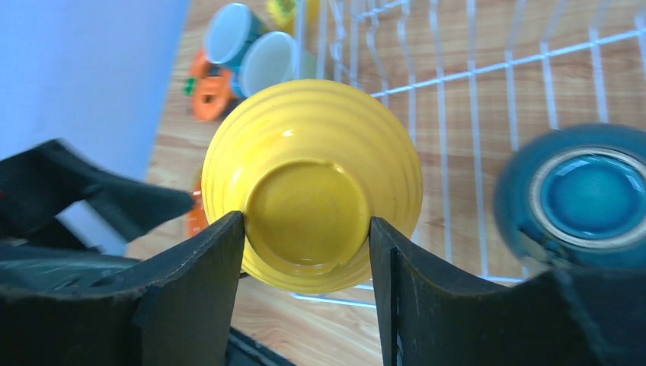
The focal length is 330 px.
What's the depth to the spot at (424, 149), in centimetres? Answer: 35.2 centimetres.
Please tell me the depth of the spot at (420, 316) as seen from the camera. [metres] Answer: 0.069 metres.
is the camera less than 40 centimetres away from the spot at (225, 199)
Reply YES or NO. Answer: YES.
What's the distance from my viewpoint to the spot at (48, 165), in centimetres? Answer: 24.4 centimetres.
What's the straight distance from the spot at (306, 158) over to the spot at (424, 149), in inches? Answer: 9.8 inches.
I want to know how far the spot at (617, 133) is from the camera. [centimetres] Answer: 20.4 centimetres.
